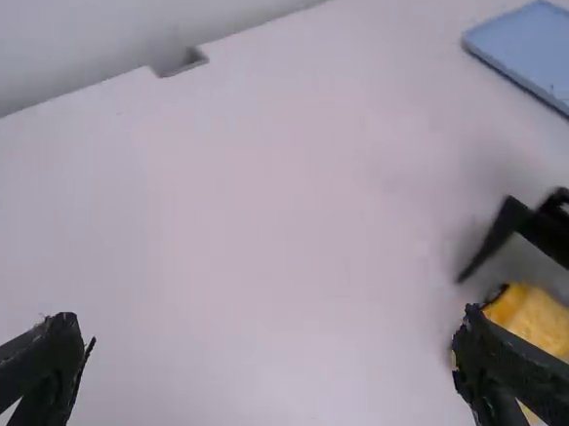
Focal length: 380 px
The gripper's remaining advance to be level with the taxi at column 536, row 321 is 5.1 in.
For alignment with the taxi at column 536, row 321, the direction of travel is right.
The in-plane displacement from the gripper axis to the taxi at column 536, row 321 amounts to 7.5 in to the right and 4.8 in down.
